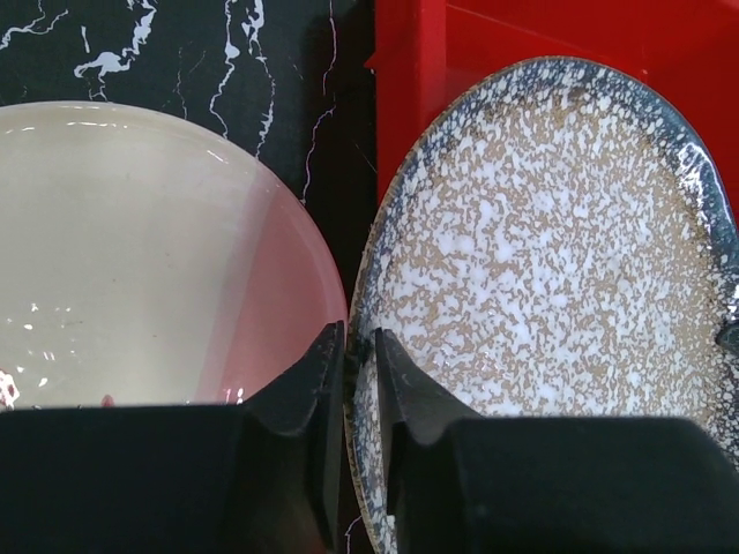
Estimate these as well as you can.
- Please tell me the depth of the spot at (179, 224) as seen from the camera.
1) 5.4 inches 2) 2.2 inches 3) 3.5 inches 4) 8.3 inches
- 4) 8.3 inches
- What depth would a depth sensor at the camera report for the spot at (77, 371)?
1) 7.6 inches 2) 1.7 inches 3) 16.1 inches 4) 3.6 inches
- 1) 7.6 inches
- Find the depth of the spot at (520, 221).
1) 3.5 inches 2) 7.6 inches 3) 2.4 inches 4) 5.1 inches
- 2) 7.6 inches
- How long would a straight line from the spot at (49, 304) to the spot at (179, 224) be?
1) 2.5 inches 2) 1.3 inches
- 1) 2.5 inches
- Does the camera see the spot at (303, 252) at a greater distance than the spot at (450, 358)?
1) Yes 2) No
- 1) Yes
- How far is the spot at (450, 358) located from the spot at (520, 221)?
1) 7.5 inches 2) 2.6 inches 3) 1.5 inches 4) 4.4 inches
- 2) 2.6 inches
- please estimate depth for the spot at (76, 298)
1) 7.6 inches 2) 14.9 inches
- 1) 7.6 inches
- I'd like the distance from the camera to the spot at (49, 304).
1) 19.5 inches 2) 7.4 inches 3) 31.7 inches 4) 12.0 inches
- 2) 7.4 inches
